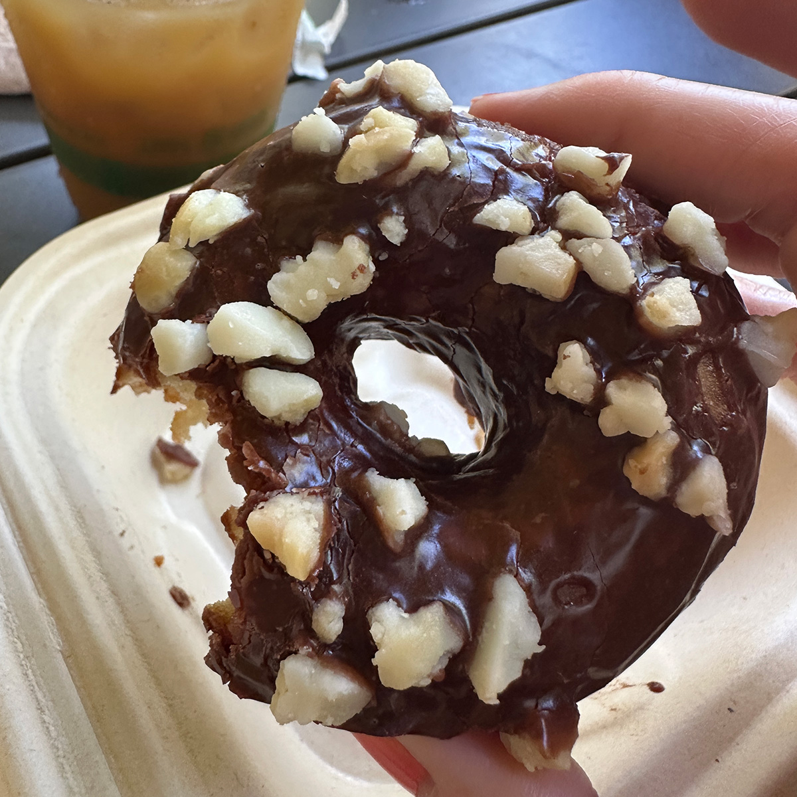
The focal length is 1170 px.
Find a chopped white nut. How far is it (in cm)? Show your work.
Pixel: (505, 640)
Opposite edges: (489, 702), (515, 579)
Apparent size = sqrt((515 - 489)^2 + (702 - 579)^2) = 126 px
Real size ≈ 1.6 cm
Distance = focal length * real size / apparent size = 1170 * 1.6 / 126 = 14.9 cm
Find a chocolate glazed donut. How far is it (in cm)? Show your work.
Pixel: (505, 373)
Opposite edges: (385, 67), (533, 760)
Apparent size = sqrt((533 - 385)^2 + (760 - 67)^2) = 709 px
Real size ≈ 9.1 cm
Distance = focal length * real size / apparent size = 1170 * 9.1 / 709 = 15.0 cm
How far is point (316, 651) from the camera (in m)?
0.144
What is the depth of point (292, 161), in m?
0.153
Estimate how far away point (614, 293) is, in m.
0.148
